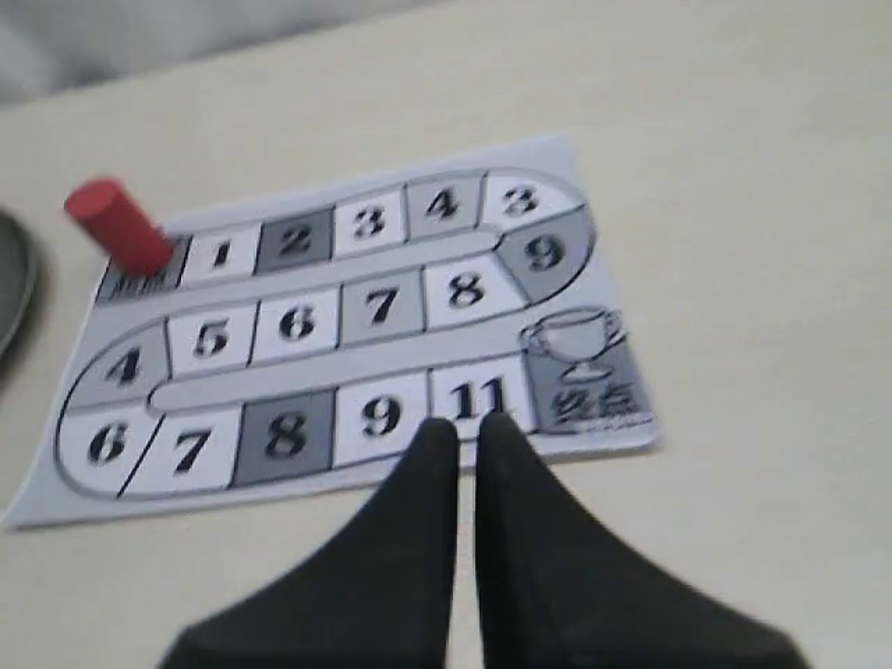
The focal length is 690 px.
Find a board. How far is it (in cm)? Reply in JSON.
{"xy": [349, 321], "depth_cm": 35.7}
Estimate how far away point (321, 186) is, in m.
0.439
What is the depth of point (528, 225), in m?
0.376
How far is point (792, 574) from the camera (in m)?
0.240
